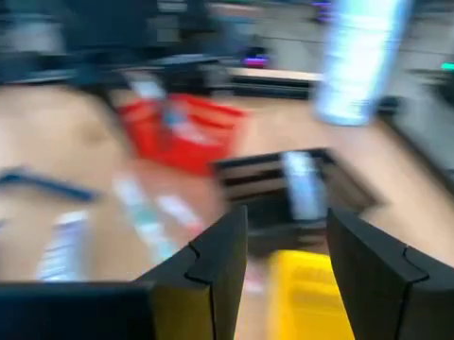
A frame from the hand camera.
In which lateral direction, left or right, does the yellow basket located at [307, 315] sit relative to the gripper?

right

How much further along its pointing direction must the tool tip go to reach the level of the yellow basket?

9.8 centimetres

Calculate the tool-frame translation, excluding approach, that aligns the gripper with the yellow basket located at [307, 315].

2.8 centimetres right / 14.8 centimetres down

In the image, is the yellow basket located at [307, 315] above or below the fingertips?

below

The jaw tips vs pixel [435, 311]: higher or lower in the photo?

higher

